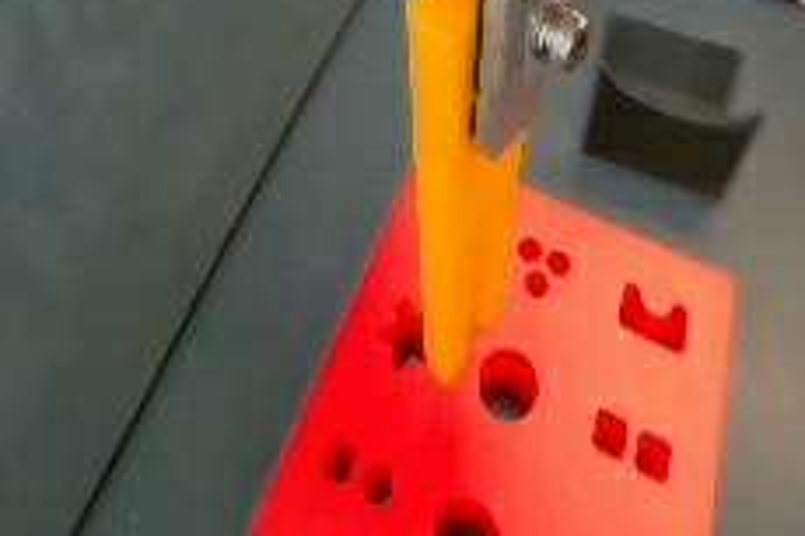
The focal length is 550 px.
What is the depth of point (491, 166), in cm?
16.4
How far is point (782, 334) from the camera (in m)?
0.399
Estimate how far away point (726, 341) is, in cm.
34.4
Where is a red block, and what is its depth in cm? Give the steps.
Pixel: (561, 492)
Edge pixels: (308, 401), (719, 442)
Apparent size = sqrt((719 - 308)^2 + (442 - 401)^2) = 413 px
Real size ≈ 24.2 cm
Distance = focal length * real size / apparent size = 550 * 24.2 / 413 = 32.2 cm
